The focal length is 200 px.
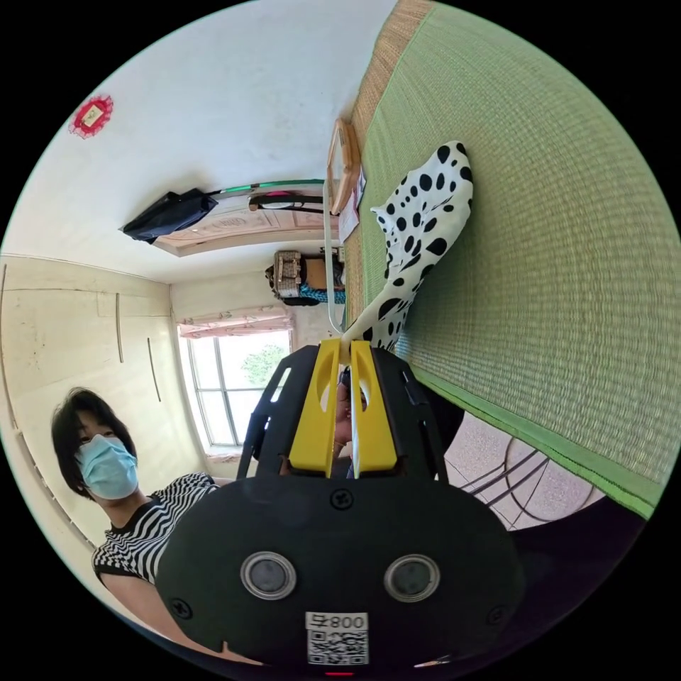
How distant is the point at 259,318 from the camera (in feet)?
10.008

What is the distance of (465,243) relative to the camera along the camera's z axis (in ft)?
0.719

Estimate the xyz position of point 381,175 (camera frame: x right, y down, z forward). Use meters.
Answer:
(0.111, -0.501, 0.449)

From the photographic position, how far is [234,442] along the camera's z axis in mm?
3709

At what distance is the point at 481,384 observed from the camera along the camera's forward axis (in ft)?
0.737

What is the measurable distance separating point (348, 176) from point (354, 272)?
0.423 metres

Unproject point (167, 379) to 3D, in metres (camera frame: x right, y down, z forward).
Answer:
(-3.194, 0.583, 2.732)

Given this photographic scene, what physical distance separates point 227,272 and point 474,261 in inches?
137.36

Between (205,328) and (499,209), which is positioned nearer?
(499,209)

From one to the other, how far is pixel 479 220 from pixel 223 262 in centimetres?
309.6

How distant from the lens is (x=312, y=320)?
10.628 feet

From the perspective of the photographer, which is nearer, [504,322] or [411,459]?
[411,459]

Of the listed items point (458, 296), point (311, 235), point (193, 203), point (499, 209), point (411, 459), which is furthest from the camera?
point (311, 235)

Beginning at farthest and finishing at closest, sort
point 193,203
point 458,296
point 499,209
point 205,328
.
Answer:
1. point 205,328
2. point 193,203
3. point 458,296
4. point 499,209

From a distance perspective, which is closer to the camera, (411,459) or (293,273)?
(411,459)

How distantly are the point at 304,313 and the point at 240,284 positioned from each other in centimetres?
120.3

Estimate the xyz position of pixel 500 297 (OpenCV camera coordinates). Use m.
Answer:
(0.189, -0.059, 0.191)

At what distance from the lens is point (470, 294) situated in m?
0.234

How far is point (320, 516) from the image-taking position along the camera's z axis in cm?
4.1

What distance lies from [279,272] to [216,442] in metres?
3.976

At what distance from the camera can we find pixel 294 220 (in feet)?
5.517

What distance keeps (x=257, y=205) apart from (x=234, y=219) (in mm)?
503

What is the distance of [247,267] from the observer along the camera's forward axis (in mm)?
2747
